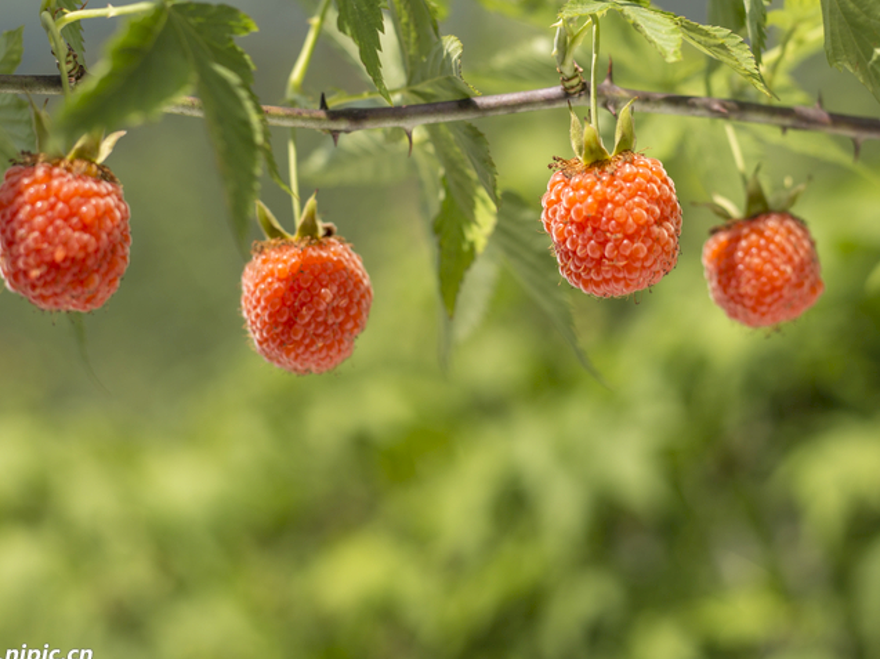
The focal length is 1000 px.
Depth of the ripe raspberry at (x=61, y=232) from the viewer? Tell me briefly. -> Depth: 10.7cm.
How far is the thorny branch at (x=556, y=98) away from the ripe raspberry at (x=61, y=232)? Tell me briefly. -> ~5.6cm
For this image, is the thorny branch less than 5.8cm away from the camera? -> No
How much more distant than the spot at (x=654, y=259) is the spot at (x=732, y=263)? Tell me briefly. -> By about 3.3cm.
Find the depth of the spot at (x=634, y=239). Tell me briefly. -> Looks like 11.0cm.
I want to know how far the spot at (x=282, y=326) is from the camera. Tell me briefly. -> Roughly 12.7cm.
